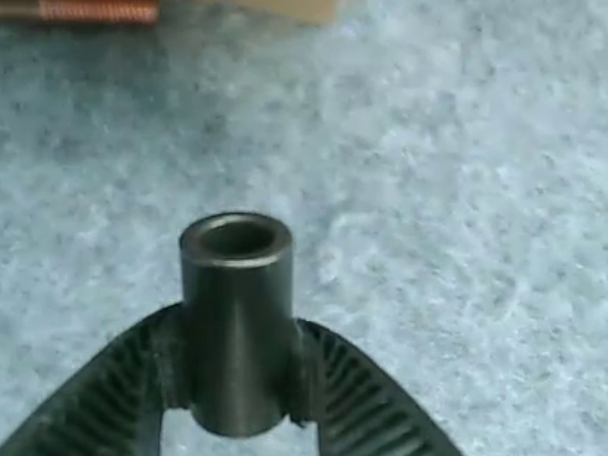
- width of the black sleeve?
- 1.9 cm
- Along its longest axis, how long is the black sleeve?
(1) 2.2 cm (2) 3.8 cm
- (2) 3.8 cm
- Range to the black sleeve?
(1) 18.3 cm (2) 10.5 cm (3) 6.0 cm
- (2) 10.5 cm
